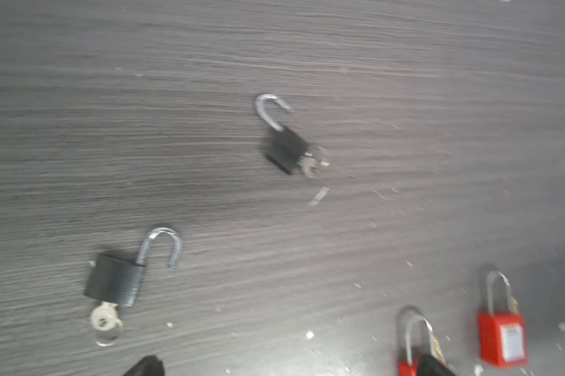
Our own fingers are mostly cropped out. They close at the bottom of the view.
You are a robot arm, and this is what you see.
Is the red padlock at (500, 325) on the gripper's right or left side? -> right
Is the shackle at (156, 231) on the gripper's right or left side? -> left
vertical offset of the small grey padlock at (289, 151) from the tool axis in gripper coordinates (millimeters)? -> up by 38
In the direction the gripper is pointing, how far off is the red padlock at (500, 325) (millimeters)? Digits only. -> 127
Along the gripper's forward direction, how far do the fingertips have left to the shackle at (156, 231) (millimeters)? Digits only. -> 119
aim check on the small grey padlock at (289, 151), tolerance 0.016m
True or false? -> false
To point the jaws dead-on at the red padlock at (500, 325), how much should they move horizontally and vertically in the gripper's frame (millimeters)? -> right by 218 and down by 116
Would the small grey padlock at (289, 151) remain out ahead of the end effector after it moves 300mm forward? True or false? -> false
